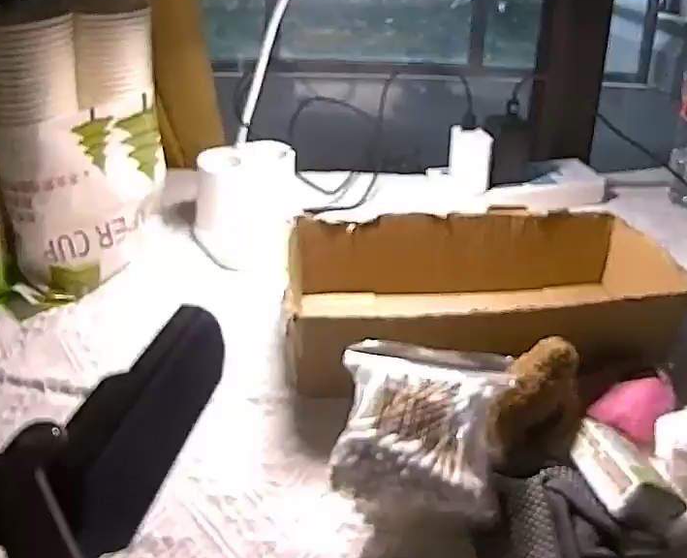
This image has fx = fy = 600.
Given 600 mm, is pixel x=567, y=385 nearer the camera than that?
yes
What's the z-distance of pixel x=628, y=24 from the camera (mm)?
2110 mm
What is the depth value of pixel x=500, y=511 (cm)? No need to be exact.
28 cm
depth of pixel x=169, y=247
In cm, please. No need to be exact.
51 cm
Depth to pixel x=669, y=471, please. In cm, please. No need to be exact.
28 cm
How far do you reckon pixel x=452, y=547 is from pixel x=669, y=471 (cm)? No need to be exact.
12 cm
